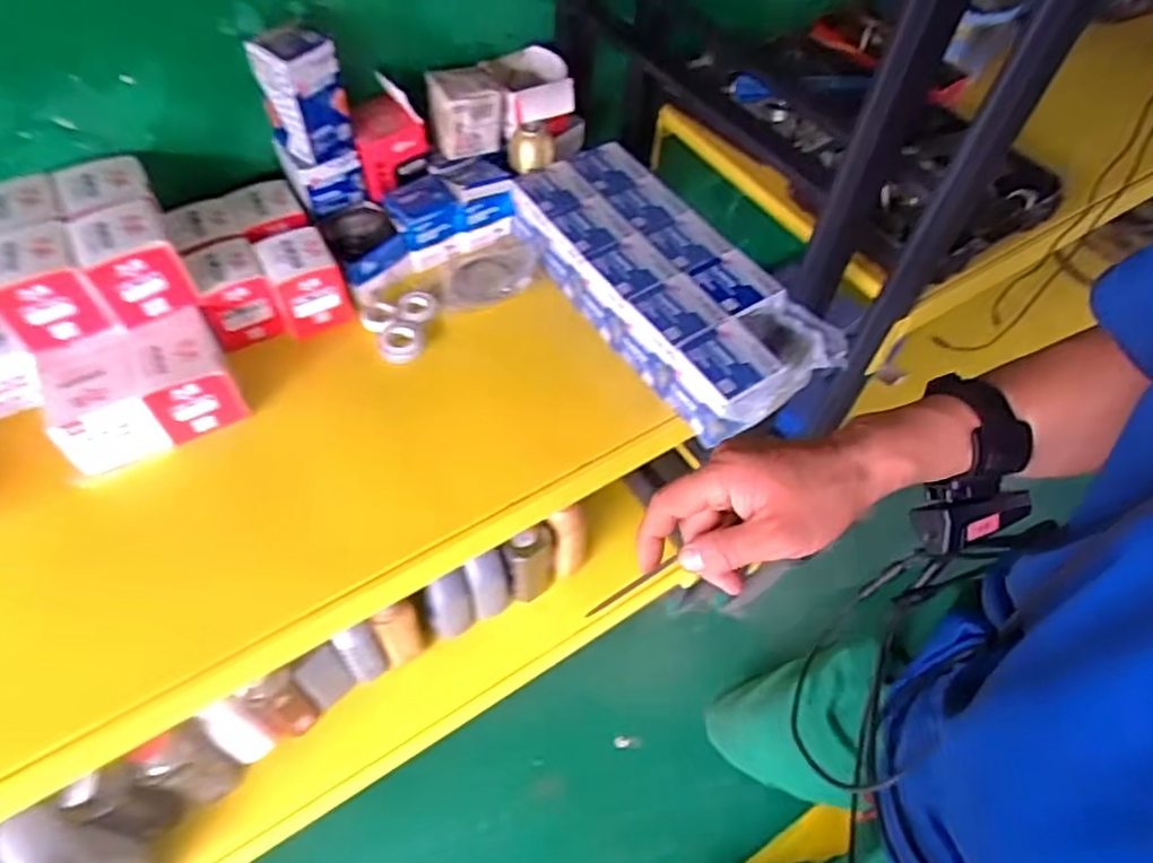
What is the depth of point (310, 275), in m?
0.83
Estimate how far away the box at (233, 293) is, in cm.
84.7
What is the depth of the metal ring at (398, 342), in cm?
86.2
